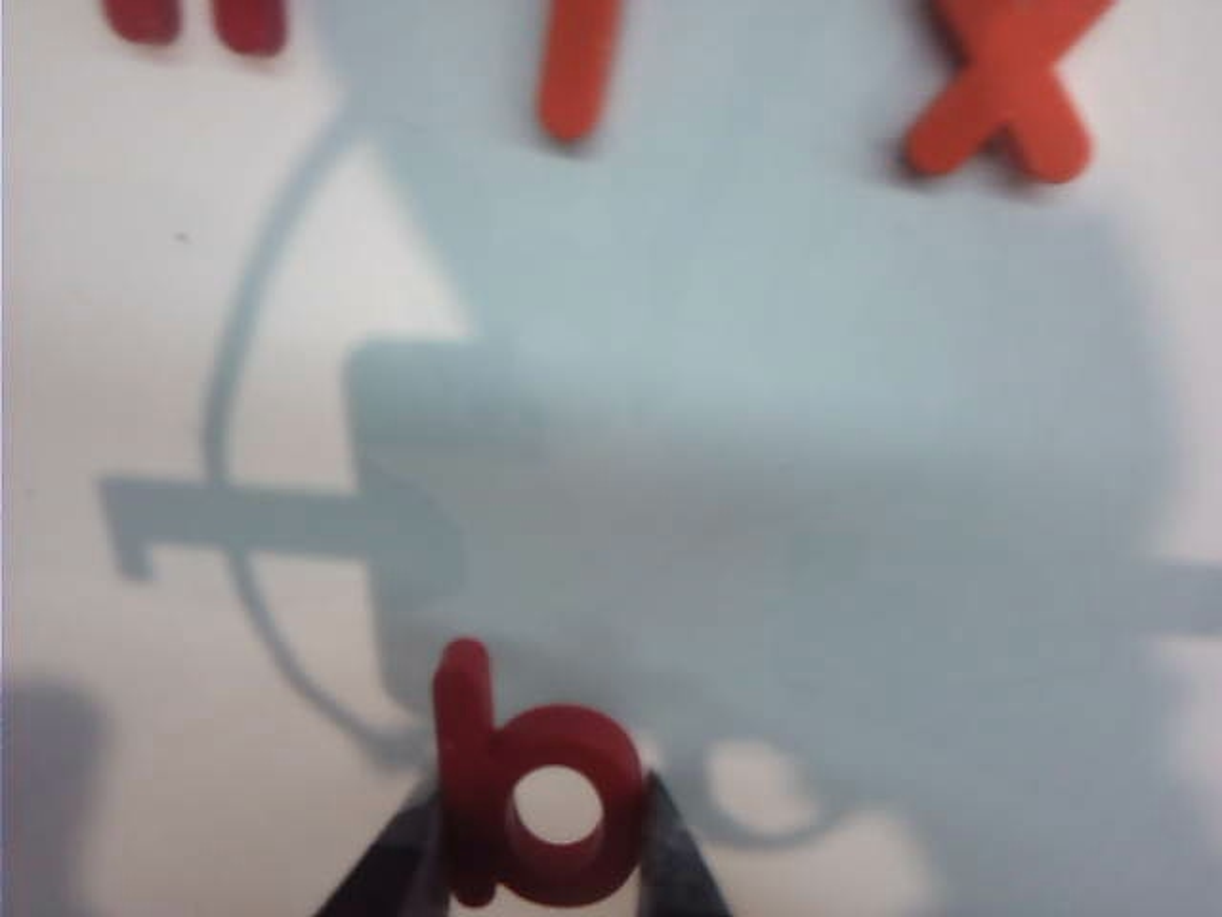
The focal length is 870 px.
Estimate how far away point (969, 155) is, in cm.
10.0
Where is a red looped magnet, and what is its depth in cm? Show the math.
Pixel: (493, 851)
Edge pixels: (439, 778), (641, 764)
Span in the image = sqrt((641 - 439)^2 + (778 - 764)^2) = 202 px
Actual span ≈ 2.2 cm
Depth = focal length * actual span / span in the image = 870 * 2.2 / 202 = 9.5 cm
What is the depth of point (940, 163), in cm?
9.8
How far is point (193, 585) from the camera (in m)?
0.138
